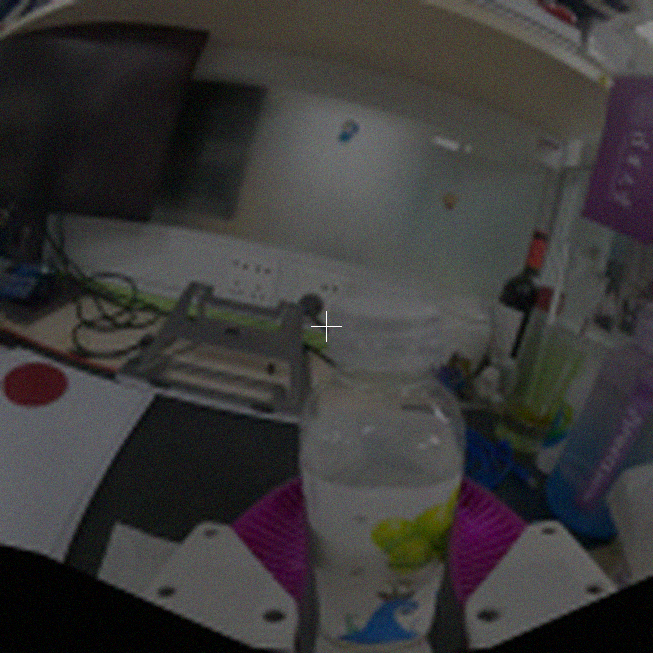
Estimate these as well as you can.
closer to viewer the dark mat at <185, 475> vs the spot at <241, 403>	the dark mat at <185, 475>
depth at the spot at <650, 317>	9.2in
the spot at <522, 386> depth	17.9in
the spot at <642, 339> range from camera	9.4in
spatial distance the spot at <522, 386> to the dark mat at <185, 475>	16.8in
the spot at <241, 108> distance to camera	20.2in
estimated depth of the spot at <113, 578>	6.0in
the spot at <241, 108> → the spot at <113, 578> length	24.1in
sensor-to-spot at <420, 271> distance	23.5in
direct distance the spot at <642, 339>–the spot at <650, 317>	0.8in
